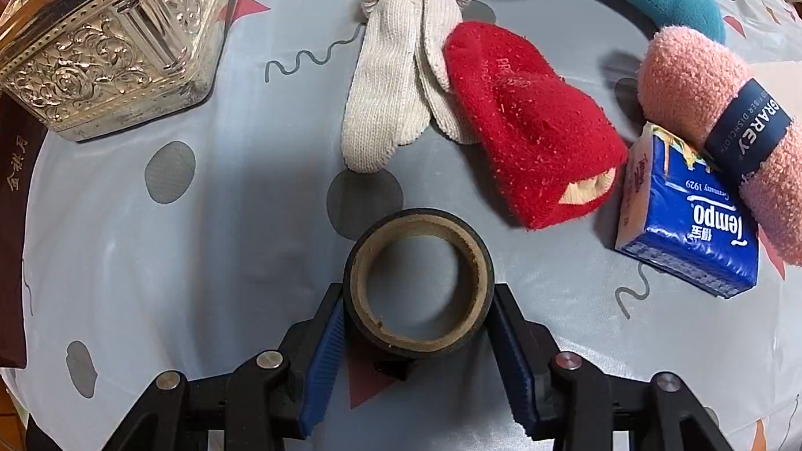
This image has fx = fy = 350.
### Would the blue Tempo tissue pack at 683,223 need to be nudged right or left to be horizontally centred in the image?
left

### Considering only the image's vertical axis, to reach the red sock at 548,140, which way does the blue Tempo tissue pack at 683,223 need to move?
up

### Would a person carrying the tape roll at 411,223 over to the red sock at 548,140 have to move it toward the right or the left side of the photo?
right

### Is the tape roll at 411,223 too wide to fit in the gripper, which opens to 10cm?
No.

